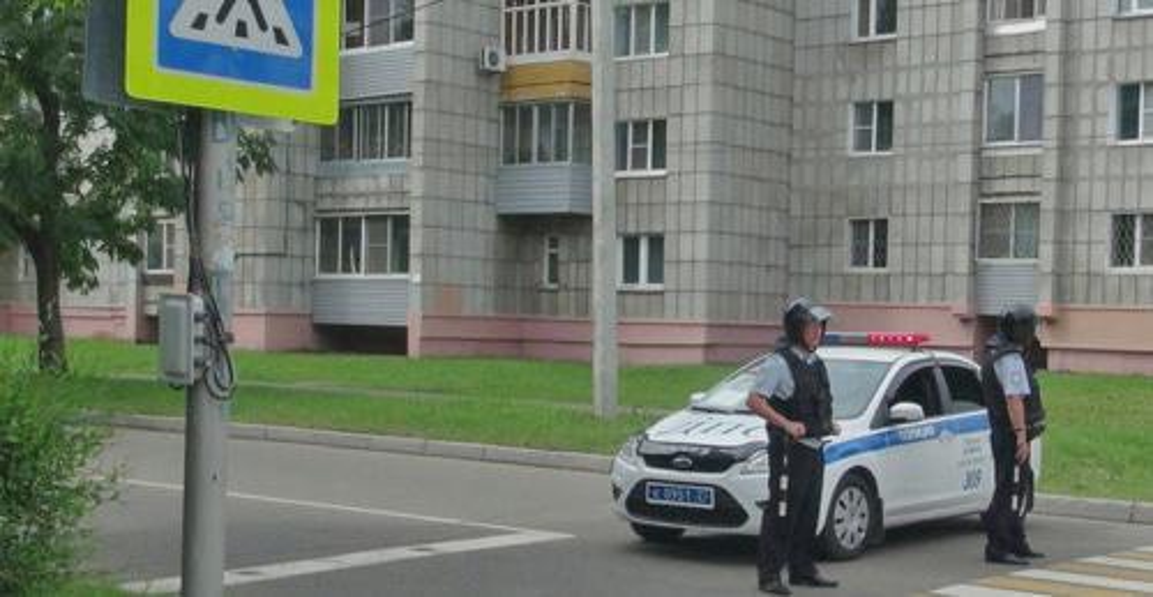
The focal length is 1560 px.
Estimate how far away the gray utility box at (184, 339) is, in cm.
530.5
